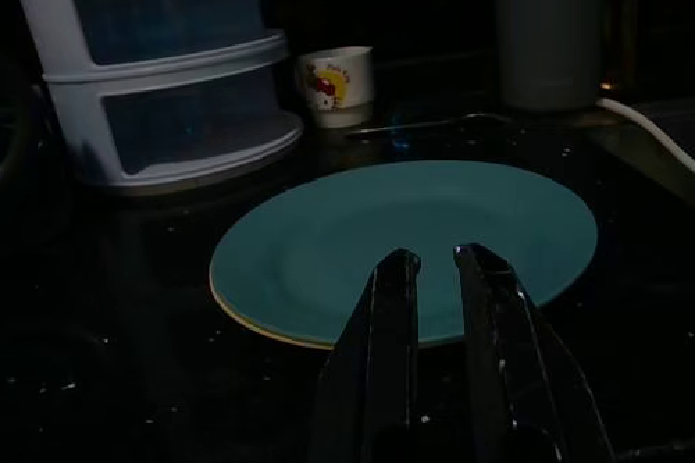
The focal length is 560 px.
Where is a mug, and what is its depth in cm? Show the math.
Pixel: (335, 81)
Endpoints: (302, 90), (372, 84)
Span in pixels = sqrt((372 - 302)^2 + (90 - 84)^2) = 70 px
True span ≈ 8.1 cm
Depth = focal length * true span / span in pixels = 560 * 8.1 / 70 = 64.8 cm
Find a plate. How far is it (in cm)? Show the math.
Pixel: (292, 264)
Endpoints: (212, 261), (595, 246)
Span in pixels = sqrt((595 - 212)^2 + (261 - 246)^2) = 383 px
True span ≈ 21.4 cm
Depth = focal length * true span / span in pixels = 560 * 21.4 / 383 = 31.3 cm
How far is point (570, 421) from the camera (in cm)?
6.8
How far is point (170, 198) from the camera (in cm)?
49.2
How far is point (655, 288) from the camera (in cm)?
28.8
